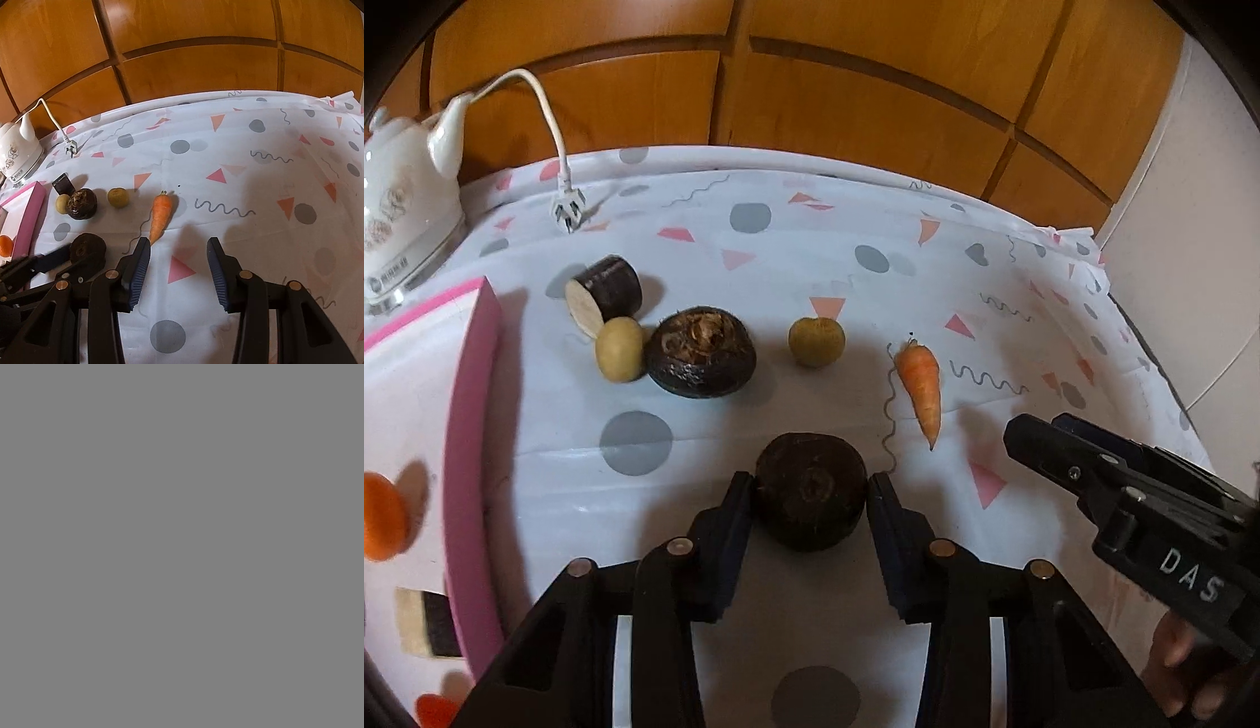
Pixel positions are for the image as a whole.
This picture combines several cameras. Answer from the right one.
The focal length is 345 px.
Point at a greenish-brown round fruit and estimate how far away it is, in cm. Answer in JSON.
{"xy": [816, 342], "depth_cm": 16.3}
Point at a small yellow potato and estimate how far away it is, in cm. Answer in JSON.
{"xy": [620, 349], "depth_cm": 12.8}
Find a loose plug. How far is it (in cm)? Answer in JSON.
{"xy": [568, 214], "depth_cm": 20.2}
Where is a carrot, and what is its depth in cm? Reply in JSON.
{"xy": [920, 386], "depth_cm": 17.4}
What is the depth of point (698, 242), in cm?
21.4
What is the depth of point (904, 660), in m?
0.096
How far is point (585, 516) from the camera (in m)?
0.102
